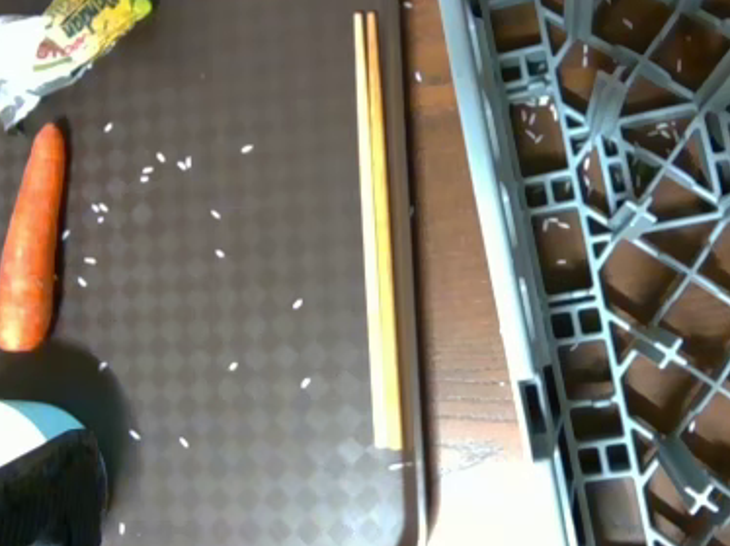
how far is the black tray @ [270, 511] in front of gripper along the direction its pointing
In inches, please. Approx. 7.3 inches.
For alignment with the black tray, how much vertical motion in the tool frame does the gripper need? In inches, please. Estimate: 8.2 inches down.
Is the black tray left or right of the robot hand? My answer: left.
